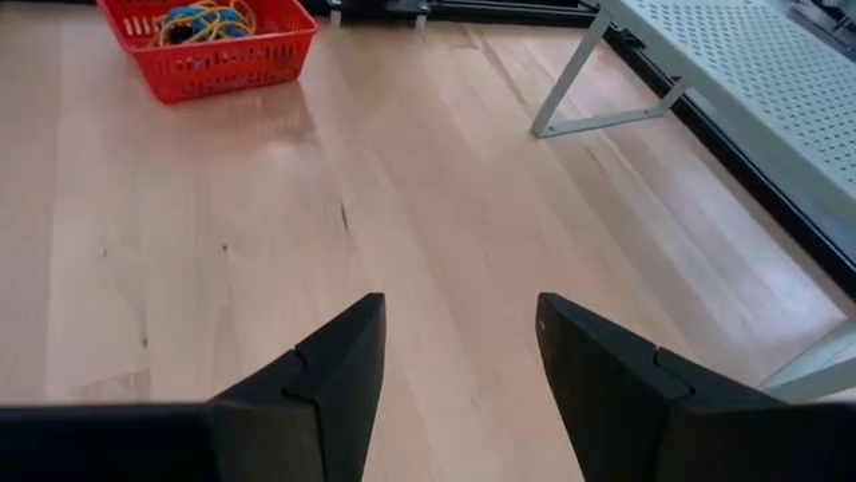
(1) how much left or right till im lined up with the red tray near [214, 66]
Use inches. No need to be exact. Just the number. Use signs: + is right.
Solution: -7
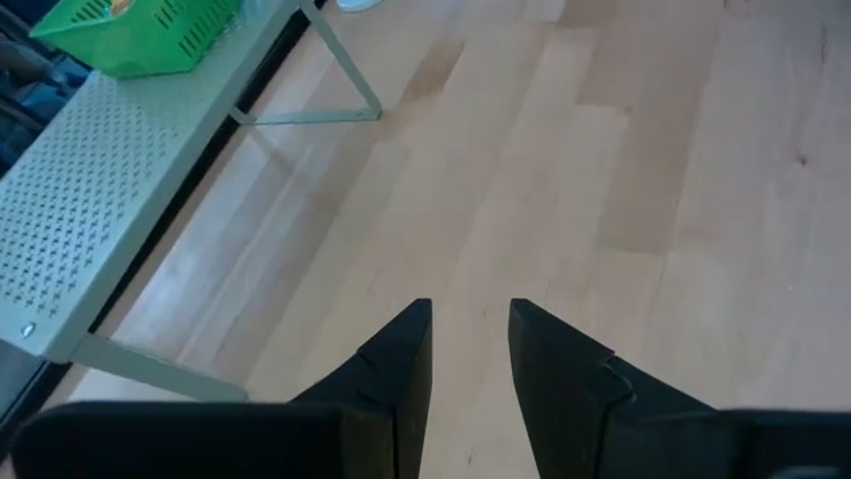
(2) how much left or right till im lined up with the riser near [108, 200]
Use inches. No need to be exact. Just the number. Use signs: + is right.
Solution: -9
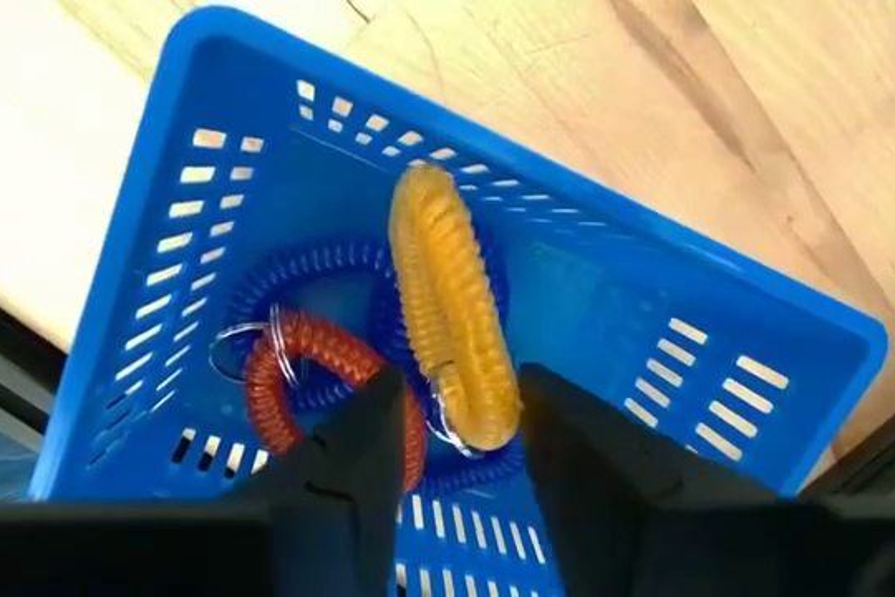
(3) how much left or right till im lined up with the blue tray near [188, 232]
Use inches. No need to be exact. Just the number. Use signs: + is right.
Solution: -2
